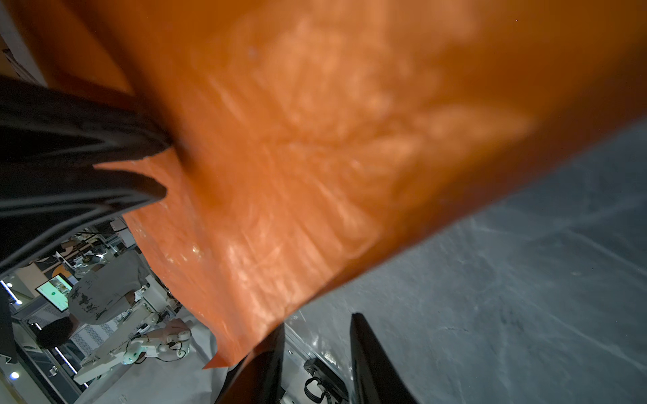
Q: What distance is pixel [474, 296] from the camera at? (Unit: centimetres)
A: The camera is 12.7 cm from pixel [474, 296].
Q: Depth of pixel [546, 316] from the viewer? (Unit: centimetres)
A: Maybe 11.0 cm.
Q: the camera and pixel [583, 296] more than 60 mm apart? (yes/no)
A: Yes
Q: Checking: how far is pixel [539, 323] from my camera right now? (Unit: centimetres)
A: It's roughly 11.3 cm from the lens.
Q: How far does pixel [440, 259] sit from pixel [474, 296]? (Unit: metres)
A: roughly 0.028 m
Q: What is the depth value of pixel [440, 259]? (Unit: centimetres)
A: About 12.6 cm from the camera.
